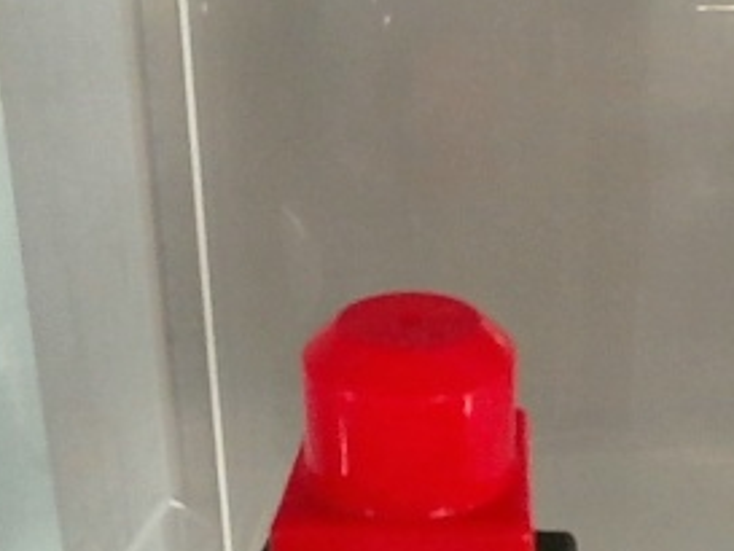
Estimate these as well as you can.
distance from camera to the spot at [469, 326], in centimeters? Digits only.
12.9
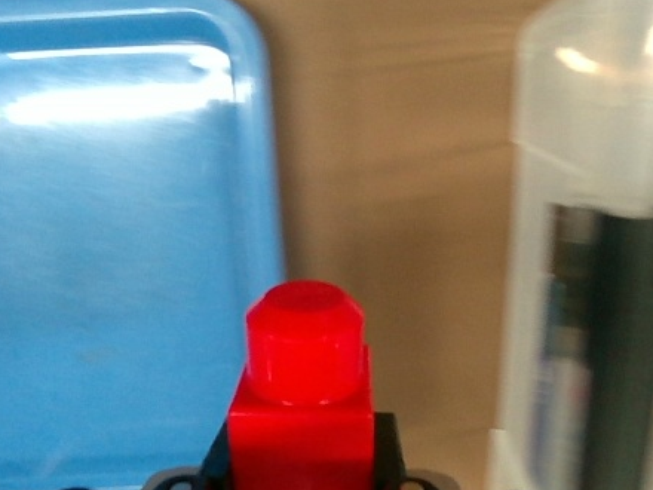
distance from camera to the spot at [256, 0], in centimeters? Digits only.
31.3
